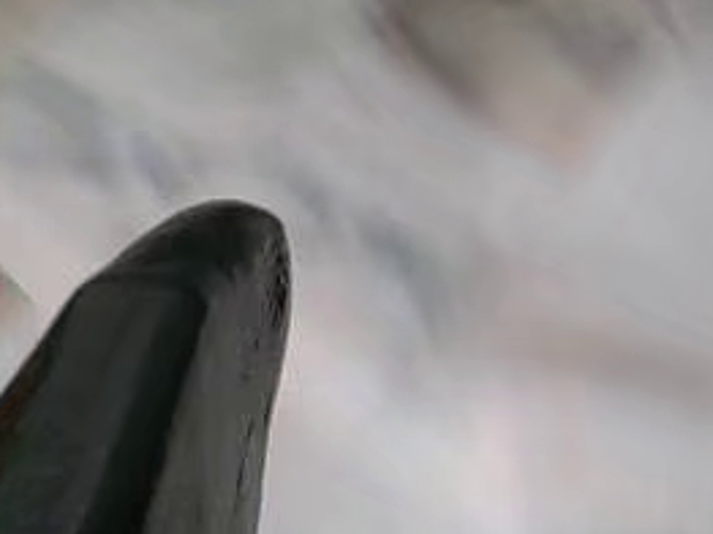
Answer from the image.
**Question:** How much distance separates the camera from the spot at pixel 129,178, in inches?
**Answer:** 40.2 inches

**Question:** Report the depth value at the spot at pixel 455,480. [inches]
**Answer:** 33.5 inches

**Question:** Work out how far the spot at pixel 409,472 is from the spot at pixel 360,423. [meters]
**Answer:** 0.056 meters

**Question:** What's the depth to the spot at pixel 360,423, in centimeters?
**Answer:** 87.7 centimeters

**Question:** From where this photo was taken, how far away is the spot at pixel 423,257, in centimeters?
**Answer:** 96.7 centimeters

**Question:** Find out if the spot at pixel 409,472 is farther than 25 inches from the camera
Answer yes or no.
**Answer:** yes

